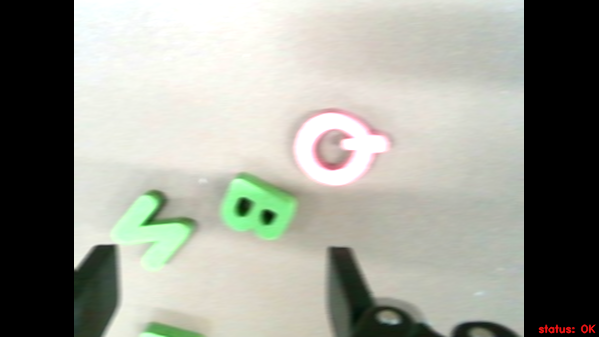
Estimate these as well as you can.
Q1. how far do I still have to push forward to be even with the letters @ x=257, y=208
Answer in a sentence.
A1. Along the gripper's pointing direction, the letters @ x=257, y=208 lies ahead of the fingertips by 54 millimetres.

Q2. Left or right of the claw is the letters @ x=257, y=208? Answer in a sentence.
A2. In this image, the letters @ x=257, y=208 sits on the gripper's right.

